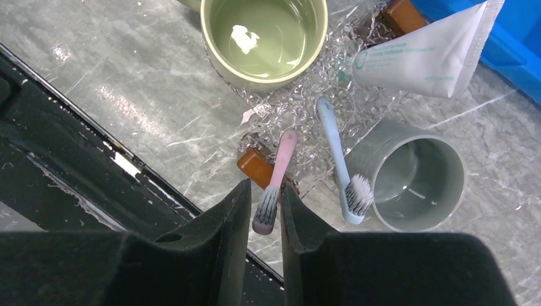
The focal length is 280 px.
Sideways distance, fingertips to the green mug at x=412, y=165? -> Just about 165 millimeters right.
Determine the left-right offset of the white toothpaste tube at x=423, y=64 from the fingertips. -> 93 millimeters right.
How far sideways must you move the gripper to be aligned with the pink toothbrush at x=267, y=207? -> Estimate: 2 millimeters right.
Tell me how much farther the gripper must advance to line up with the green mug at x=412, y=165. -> About 114 millimeters along the axis.
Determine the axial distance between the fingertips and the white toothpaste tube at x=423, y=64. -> Around 63 millimeters to go.
